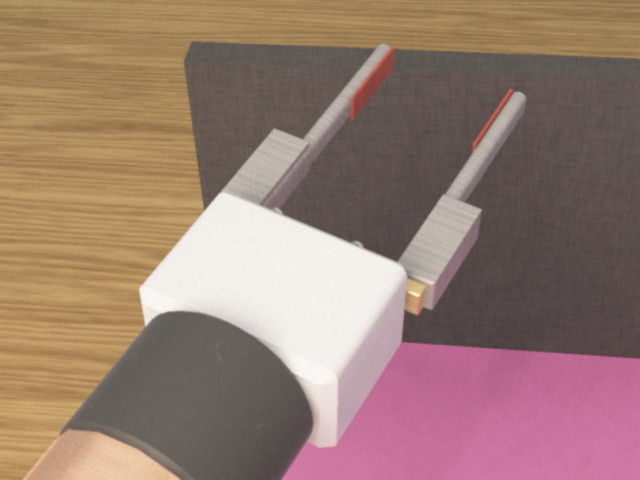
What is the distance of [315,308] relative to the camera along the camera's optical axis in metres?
0.424

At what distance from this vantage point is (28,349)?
5.465 ft

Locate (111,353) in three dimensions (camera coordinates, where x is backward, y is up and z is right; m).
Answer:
(-1.653, -0.152, -0.279)

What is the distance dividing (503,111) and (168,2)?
190.9cm

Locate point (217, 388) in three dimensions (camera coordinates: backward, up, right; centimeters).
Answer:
(-39.1, -4.7, -3.2)

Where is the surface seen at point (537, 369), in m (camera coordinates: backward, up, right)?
(-0.759, -0.080, 0.134)

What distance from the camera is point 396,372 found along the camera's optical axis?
2.500 feet

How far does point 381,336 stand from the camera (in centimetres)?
43.8

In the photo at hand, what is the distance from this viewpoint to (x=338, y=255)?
1.442ft

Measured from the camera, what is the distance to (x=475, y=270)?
732mm

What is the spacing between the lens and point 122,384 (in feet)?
1.294

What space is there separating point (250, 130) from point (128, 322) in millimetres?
1048

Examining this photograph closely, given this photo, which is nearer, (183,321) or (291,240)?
(183,321)

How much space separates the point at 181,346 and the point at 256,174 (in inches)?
4.26

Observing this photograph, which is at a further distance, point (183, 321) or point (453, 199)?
point (453, 199)

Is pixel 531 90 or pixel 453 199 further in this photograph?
pixel 531 90

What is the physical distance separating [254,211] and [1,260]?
4.669 feet

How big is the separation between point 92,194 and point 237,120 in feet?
4.158

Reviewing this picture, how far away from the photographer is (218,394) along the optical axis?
39.0 centimetres

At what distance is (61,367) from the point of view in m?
1.638

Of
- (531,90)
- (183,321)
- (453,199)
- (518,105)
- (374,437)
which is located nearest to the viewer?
(183,321)

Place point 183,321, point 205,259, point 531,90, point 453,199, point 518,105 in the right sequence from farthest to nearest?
point 531,90
point 518,105
point 453,199
point 205,259
point 183,321

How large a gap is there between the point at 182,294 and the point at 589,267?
0.356m
